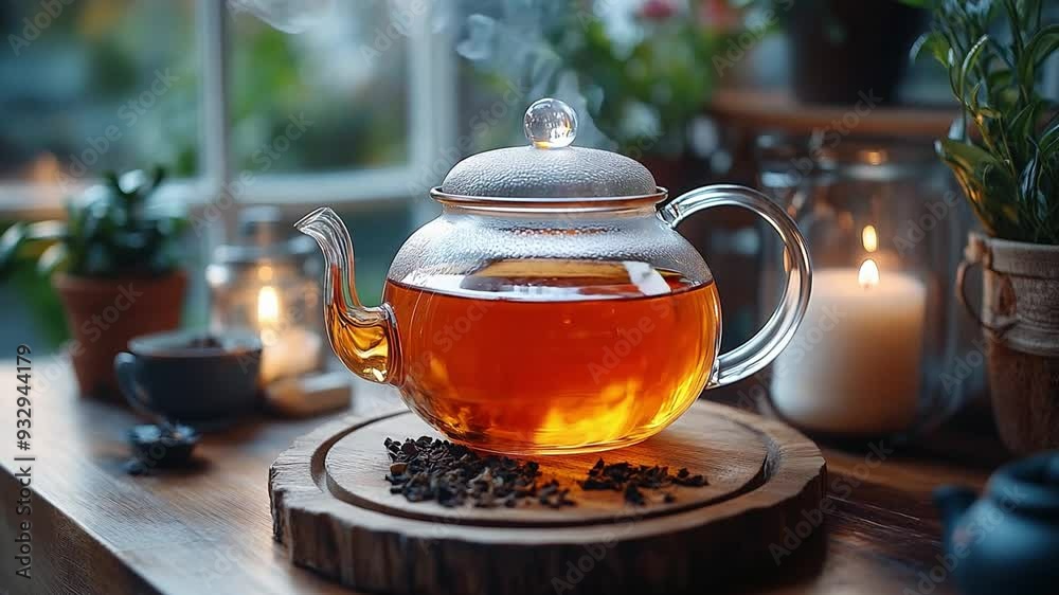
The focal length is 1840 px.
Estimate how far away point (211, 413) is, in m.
0.97
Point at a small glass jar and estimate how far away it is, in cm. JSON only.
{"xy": [872, 287], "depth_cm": 93.6}
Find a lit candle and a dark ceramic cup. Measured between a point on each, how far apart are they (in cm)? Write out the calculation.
Lit candle: pixel (855, 354), depth ≈ 93.1 cm
Dark ceramic cup: pixel (192, 376), depth ≈ 95.6 cm
Gap across the image ≈ 34.1 cm
Depth gap = 95.6 - 93.1 = 2.5 cm
Straight-line distance = √(gap across the image² + depth gap²) = √(34.1² + 2.5²) = 34.2 cm
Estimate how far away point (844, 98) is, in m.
1.14
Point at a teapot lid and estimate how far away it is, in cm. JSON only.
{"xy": [550, 164], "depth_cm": 79.6}
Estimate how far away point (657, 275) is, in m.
0.80
